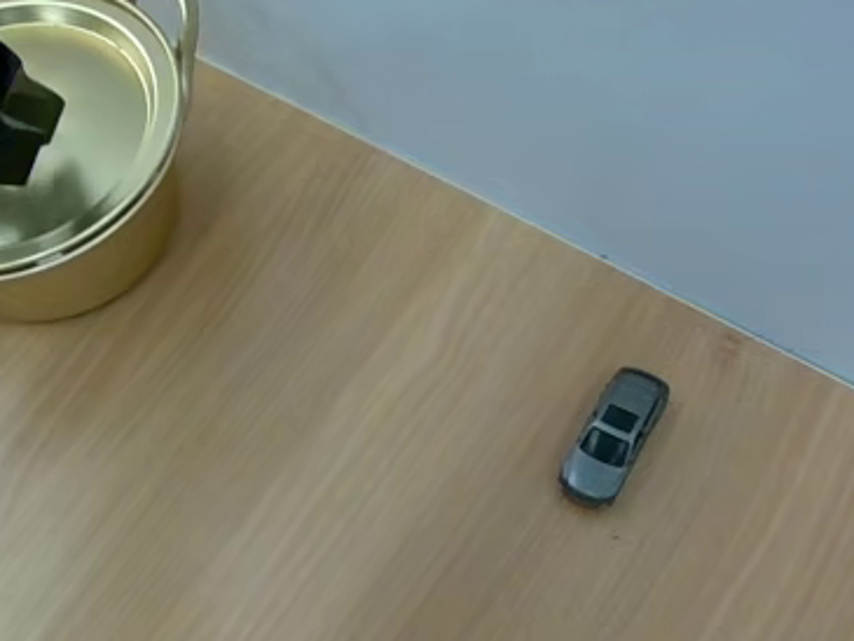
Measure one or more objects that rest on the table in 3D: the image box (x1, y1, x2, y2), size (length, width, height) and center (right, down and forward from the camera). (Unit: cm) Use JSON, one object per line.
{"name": "gray toy car", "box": [559, 367, 669, 508], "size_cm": [6.4, 2.6, 2.1], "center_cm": [8.1, 5.3, 40.1]}

